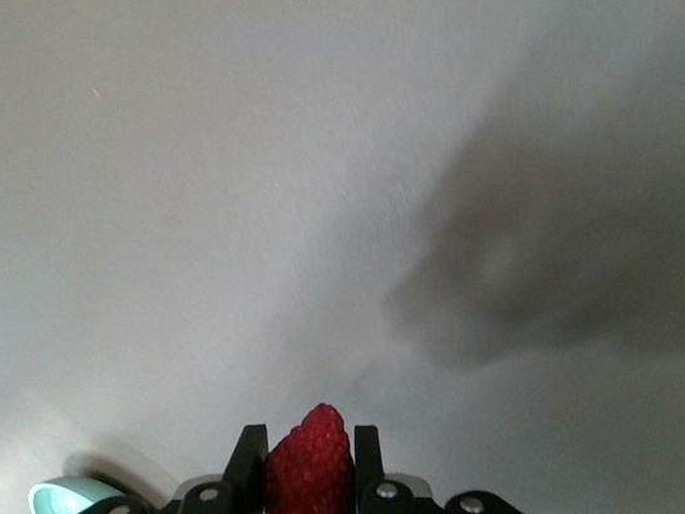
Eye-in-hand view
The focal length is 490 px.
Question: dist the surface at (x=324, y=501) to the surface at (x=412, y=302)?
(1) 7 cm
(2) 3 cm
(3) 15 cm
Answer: 1

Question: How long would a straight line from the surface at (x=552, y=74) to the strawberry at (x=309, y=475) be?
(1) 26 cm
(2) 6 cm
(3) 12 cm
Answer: 3

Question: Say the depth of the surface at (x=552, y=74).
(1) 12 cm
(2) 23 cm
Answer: 1

